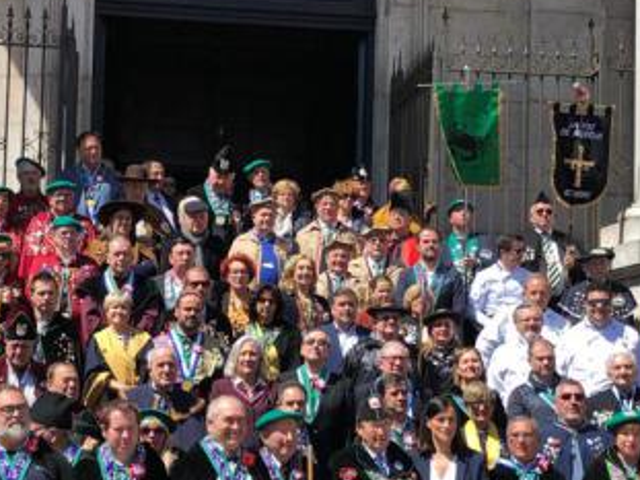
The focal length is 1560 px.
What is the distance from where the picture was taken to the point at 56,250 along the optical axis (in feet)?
36.5

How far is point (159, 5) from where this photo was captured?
1663 cm

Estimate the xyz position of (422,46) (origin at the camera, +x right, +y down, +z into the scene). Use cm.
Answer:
(108, -203, 1656)

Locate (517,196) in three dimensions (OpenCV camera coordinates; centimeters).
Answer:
(207, -45, 1650)

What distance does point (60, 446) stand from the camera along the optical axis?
7.85 meters

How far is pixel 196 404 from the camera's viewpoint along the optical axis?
29.7 ft

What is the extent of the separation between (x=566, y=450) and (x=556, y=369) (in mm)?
989

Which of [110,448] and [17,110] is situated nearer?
[110,448]

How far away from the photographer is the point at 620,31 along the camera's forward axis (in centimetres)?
1705

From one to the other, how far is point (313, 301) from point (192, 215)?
4.83 ft

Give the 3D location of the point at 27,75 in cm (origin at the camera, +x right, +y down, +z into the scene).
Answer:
(-300, -169, 1607)

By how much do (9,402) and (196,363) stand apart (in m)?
2.36

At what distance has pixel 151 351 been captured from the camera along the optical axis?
30.0 ft

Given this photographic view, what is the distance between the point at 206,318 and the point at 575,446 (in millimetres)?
2490

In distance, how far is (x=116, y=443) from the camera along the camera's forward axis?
7727 mm

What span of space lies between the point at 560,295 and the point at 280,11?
18.8 ft

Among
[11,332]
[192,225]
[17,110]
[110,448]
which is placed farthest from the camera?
[17,110]

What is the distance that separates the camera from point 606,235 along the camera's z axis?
46.3 feet

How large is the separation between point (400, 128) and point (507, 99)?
1.33 meters

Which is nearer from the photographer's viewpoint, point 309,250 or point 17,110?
point 309,250

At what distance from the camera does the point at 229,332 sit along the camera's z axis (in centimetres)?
1025

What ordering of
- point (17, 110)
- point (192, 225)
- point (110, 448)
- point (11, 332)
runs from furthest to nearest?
point (17, 110), point (192, 225), point (11, 332), point (110, 448)

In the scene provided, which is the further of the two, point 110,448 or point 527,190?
point 527,190
